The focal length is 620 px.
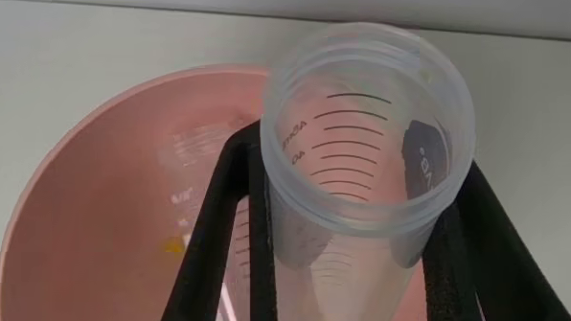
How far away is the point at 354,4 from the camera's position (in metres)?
0.29

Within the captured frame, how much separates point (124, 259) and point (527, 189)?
18.2 centimetres

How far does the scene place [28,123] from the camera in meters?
0.30

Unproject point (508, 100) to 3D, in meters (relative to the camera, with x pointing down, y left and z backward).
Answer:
(-0.029, -0.107, -0.295)

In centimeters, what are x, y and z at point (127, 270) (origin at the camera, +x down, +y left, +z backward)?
(4.6, 6.6, -25.8)

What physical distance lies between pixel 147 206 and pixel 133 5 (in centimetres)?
11.3

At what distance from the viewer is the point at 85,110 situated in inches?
11.82

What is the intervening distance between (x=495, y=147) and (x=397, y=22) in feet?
0.26

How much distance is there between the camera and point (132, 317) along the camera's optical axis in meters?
0.26

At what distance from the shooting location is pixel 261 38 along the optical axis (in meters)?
0.31

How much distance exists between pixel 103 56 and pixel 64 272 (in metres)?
0.12

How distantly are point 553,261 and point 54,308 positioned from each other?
209 mm

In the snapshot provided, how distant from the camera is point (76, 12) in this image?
0.32 metres

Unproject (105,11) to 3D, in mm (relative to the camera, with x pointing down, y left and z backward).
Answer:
(-76, 91, -315)

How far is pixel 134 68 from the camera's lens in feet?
1.00

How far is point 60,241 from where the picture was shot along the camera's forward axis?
22.9 cm

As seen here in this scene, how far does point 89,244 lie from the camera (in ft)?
0.80
